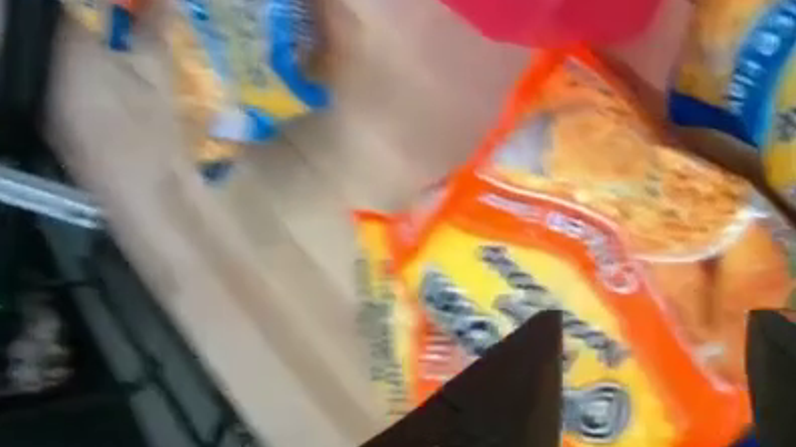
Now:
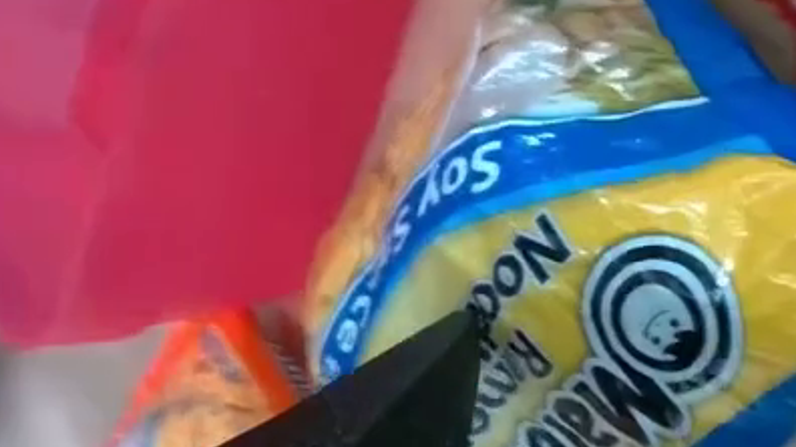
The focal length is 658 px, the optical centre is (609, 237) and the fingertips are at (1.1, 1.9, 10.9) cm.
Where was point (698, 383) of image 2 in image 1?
out of view
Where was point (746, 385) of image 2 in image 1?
out of view
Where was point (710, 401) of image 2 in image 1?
out of view
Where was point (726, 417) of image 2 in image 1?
out of view
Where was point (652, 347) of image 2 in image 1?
out of view
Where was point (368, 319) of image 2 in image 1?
out of view
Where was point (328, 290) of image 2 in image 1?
[737, 15]
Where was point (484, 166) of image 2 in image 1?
out of view
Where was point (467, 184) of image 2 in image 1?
out of view
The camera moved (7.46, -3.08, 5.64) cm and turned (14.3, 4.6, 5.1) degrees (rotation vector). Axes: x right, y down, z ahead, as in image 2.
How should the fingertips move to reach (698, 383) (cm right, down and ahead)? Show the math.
Match in image 1: out of view, so can't triangulate
Estimated depth ~ 9.2 cm
Right of the camera = (x - centre x) * depth / focal length = (698 - 609) * 9.2 / 658 = 1.2 cm
Down from the camera = (y - centre y) * depth / focal length = (383 - 237) * 9.2 / 658 = 2.0 cm
Offset = (right, down, depth) - fingertips = (1.2, 2.0, 9.2) - (1.1, 1.9, 10.9) = (0.1, 0.1, -1.7) cm
Would the fingertips close on that exact spot? yes
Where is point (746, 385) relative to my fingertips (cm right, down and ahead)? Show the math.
Match in image 1: out of view, so can't triangulate
Estimated depth ~ 8.9 cm
Right of the camera = (x - centre x) * depth / focal length = (746 - 609) * 8.9 / 658 = 1.9 cm
Down from the camera = (y - centre y) * depth / focal length = (385 - 237) * 8.9 / 658 = 2.0 cm
Offset = (right, down, depth) - fingertips = (1.9, 2.0, 8.9) - (1.1, 1.9, 10.9) = (0.8, 0.1, -2.0) cm
Would the fingertips close on that exact spot? yes
